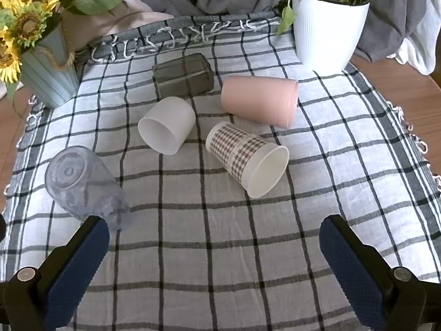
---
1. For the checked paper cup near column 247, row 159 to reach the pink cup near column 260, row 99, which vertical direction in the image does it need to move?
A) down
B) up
B
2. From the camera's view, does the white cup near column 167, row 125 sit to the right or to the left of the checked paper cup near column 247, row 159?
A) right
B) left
B
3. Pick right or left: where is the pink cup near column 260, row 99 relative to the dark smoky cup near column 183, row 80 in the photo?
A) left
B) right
B
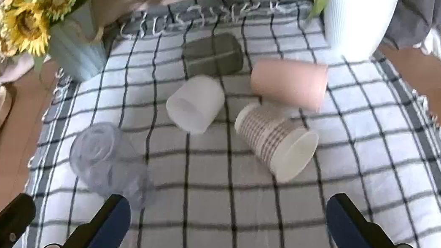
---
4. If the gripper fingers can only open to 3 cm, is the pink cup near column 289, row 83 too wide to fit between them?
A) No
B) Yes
B
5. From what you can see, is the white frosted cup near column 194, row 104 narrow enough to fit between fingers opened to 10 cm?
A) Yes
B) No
A
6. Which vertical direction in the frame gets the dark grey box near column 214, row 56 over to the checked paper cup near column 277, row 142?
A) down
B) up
A
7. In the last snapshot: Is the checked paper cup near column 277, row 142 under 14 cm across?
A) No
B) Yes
B
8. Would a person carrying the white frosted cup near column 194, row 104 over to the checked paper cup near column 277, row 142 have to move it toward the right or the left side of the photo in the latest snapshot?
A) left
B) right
B
